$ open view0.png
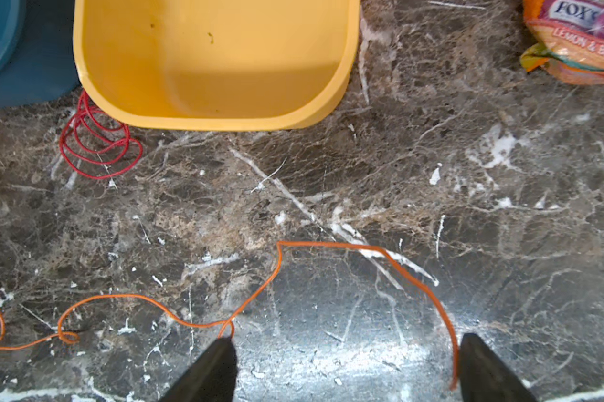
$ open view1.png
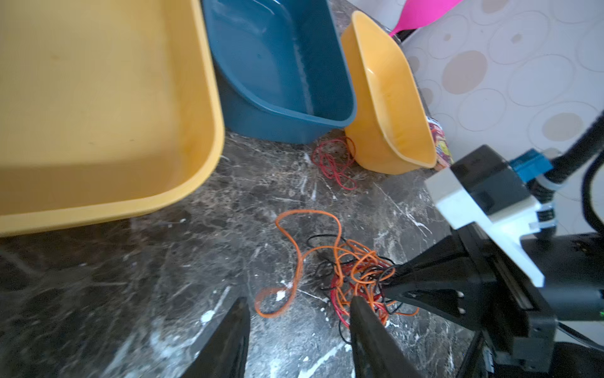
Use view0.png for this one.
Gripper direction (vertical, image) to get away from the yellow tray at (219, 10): down.
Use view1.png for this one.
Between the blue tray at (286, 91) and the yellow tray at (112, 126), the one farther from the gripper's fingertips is the blue tray.
